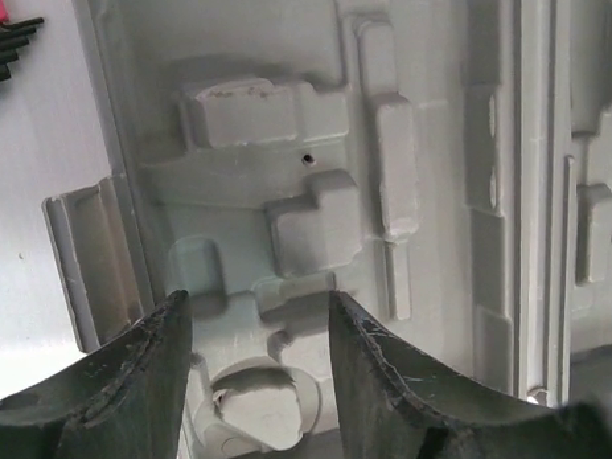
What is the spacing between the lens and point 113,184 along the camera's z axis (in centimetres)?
14.5

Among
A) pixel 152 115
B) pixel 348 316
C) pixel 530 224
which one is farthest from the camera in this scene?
pixel 530 224

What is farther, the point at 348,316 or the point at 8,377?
the point at 8,377

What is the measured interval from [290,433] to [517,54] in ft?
0.484

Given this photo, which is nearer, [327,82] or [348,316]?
[348,316]

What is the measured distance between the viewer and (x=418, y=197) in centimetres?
17.8

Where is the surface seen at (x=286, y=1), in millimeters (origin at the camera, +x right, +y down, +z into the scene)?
(-6, -67, 153)

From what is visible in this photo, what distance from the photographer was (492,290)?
195 millimetres

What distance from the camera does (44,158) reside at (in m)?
0.143

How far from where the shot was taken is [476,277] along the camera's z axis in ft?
0.649

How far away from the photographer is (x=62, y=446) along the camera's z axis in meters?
0.054

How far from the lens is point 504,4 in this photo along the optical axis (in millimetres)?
166

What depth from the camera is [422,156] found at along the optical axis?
0.180 metres

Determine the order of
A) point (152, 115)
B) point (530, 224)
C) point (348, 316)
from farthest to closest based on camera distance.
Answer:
point (530, 224), point (152, 115), point (348, 316)

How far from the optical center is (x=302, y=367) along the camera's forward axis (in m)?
0.177

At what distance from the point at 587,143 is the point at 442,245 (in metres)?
0.062

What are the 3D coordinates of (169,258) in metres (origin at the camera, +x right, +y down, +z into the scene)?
(-0.044, 0.009, 0.162)

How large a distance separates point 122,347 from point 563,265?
159mm

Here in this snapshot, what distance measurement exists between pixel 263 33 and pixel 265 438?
0.135 meters

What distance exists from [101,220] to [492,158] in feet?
0.421

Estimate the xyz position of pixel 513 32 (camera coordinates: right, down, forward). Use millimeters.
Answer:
(65, -62, 168)

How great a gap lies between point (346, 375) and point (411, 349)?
0.074ft

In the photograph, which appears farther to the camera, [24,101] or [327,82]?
[327,82]
